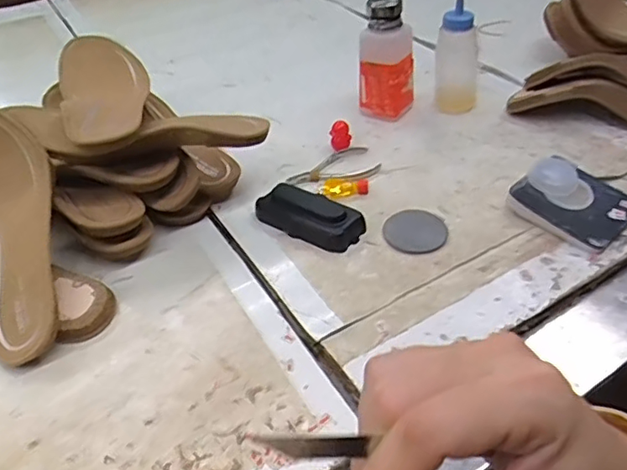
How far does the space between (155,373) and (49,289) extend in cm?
11.2

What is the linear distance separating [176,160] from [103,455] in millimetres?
272

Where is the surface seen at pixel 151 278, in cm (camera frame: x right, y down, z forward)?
(-14.7, 3.9, 51.6)

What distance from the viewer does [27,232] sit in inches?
18.70

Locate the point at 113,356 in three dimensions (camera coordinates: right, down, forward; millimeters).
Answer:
(-156, 94, 444)

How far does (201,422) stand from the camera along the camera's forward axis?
0.40m

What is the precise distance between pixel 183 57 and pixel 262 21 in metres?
0.19

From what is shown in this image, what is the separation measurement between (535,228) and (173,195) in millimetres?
340

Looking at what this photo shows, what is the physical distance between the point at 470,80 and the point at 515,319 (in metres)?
0.35

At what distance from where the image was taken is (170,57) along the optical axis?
0.89m

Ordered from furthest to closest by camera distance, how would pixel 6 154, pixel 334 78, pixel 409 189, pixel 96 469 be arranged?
pixel 334 78 > pixel 409 189 > pixel 6 154 > pixel 96 469

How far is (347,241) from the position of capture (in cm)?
52.1

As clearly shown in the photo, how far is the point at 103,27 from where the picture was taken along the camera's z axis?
1011 mm

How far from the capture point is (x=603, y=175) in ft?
1.89

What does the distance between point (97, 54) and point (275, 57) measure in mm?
323

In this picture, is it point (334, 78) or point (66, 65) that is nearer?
point (66, 65)

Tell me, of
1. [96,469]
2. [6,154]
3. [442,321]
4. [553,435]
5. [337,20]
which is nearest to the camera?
[553,435]

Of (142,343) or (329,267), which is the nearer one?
(142,343)

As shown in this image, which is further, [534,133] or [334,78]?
[334,78]

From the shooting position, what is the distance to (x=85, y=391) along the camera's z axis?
0.42 meters

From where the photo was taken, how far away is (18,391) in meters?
0.42

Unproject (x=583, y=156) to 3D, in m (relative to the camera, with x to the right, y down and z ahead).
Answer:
(0.292, -0.085, 0.599)

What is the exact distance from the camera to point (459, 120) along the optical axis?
0.68m
